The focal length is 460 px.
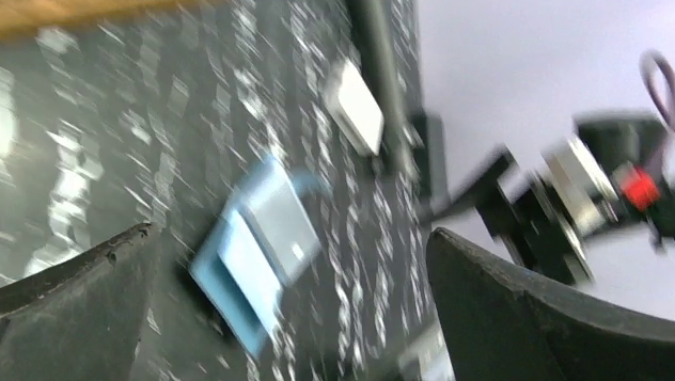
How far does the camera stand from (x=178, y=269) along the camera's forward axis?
34.1cm

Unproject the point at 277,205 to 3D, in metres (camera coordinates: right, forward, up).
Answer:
(-0.055, 0.416, -0.013)

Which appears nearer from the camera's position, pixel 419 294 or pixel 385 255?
pixel 385 255

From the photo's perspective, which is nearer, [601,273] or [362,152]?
[362,152]

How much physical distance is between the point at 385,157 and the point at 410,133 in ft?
0.163

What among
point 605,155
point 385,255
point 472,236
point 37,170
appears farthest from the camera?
point 472,236

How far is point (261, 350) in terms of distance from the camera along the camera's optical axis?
0.422 metres

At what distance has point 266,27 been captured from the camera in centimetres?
45.8

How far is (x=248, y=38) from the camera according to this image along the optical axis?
0.431 metres

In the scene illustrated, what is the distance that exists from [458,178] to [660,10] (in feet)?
1.341

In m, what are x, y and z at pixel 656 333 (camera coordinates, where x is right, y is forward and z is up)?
(0.042, 0.065, -0.019)

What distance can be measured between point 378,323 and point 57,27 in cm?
53.5

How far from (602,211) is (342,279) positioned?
28.3cm

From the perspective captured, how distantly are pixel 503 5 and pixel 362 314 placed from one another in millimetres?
619

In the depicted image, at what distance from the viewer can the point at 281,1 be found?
0.482 m

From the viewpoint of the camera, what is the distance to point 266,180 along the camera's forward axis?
0.416 meters

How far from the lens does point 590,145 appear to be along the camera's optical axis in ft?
1.503

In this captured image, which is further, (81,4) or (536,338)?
(81,4)

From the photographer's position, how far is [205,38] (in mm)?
379

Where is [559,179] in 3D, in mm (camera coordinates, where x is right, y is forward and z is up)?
(185, 402, 9)

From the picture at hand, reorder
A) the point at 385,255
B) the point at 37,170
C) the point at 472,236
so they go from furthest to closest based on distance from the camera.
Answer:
1. the point at 472,236
2. the point at 385,255
3. the point at 37,170

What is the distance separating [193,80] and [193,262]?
146 millimetres

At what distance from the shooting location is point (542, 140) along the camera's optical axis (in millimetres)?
839
